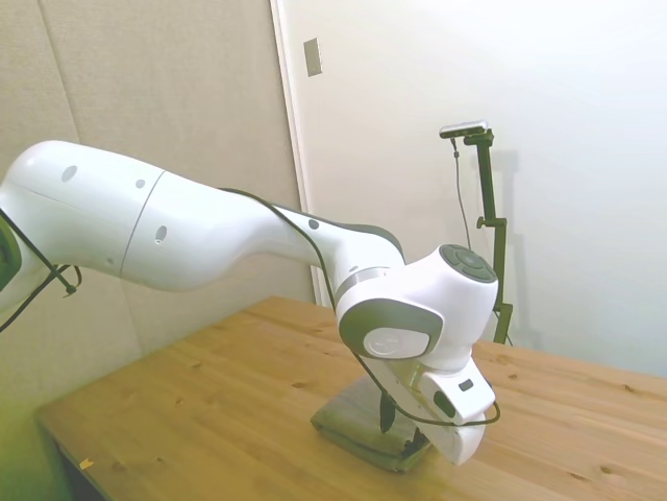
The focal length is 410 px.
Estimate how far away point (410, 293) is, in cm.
42.1
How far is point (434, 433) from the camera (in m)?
0.522
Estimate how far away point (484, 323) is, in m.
0.447
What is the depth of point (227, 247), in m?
0.377
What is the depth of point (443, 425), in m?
0.506
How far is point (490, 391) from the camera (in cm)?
48.7
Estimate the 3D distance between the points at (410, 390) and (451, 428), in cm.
7.0
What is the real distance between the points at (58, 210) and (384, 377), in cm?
44.9
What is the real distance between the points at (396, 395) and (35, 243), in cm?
45.9
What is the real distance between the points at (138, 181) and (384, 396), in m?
0.454
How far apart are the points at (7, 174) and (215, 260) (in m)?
0.171
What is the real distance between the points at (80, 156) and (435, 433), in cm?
49.5
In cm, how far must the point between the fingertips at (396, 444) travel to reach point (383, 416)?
4.8
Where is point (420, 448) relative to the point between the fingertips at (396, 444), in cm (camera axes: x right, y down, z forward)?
2.3, -2.5, -6.4
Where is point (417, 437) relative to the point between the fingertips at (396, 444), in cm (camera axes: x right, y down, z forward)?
1.9, -3.9, -6.3
